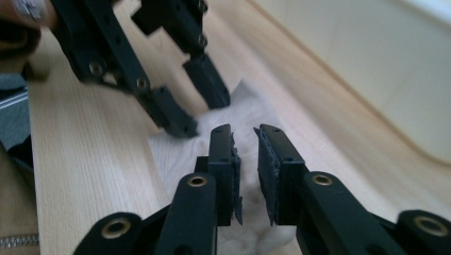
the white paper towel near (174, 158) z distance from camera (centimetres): 15.6
